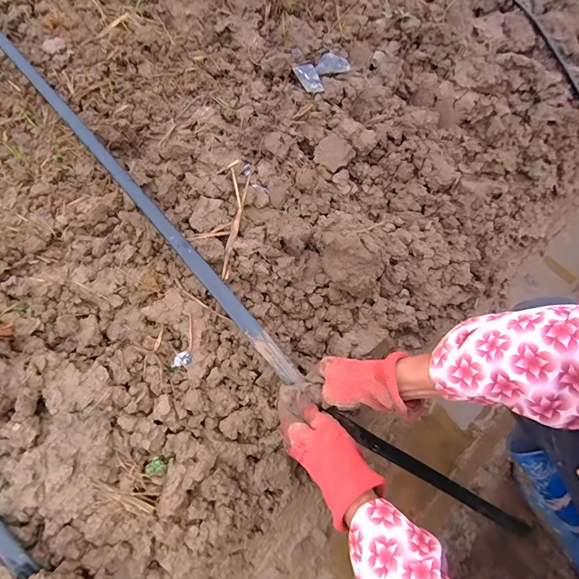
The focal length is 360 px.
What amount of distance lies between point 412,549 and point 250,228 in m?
0.44

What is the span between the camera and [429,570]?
0.945ft

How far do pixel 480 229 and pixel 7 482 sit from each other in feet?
2.59

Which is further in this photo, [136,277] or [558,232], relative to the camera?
[558,232]

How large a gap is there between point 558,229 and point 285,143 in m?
0.63

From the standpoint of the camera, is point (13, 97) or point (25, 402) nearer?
point (25, 402)

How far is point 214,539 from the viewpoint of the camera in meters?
0.46

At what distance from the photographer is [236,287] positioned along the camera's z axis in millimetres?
516

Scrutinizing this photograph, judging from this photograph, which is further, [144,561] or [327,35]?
[327,35]

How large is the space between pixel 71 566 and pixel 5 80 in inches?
34.47

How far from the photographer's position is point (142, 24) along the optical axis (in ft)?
2.41

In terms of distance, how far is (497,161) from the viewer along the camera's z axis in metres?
0.67

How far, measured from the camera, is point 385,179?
642mm

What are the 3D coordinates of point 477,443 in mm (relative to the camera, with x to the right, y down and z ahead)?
(335, 276, 636)

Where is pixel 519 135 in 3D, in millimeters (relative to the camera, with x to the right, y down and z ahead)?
(436, -293, 675)

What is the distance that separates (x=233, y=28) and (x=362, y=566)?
1113 mm

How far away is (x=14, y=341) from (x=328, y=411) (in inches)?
17.87

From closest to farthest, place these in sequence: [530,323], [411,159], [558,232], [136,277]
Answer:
[530,323] → [136,277] → [411,159] → [558,232]

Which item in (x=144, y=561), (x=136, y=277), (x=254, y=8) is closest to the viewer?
(x=144, y=561)

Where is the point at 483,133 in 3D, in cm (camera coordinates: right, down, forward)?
(37.2, -30.0, 68.3)

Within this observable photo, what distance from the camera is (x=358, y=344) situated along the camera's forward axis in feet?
1.81

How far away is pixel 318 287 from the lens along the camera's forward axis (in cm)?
55.6

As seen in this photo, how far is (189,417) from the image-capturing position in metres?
0.49
